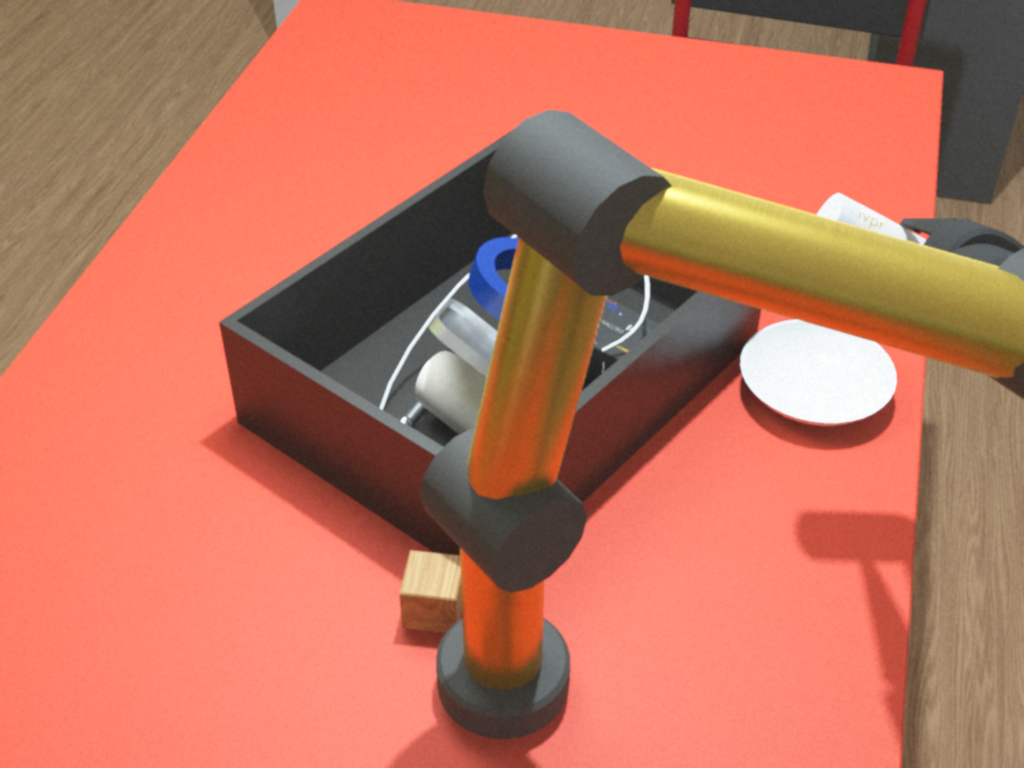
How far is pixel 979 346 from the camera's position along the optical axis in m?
0.735

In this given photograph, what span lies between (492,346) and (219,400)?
0.261 metres

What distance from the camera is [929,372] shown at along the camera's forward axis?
2.432 m

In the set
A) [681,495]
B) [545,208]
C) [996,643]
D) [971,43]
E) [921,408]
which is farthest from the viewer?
[971,43]

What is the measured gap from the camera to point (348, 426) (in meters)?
1.111

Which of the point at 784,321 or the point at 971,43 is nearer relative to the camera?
the point at 784,321

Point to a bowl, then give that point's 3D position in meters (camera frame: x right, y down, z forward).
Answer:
[817, 373], at (0.287, -0.010, 1.287)

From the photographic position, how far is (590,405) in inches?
43.21

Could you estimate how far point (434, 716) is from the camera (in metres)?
1.015

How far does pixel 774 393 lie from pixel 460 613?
0.382 metres

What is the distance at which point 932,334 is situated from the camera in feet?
2.419

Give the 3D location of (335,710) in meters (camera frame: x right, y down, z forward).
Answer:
(-0.131, 0.243, 1.019)

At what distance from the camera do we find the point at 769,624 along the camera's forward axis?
1.078 meters

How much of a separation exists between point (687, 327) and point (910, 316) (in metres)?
0.452

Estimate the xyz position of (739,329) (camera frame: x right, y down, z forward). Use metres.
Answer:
(0.213, -0.051, 1.281)

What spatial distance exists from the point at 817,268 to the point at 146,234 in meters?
0.908

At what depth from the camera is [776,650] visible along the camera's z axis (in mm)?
1059

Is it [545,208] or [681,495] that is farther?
[681,495]
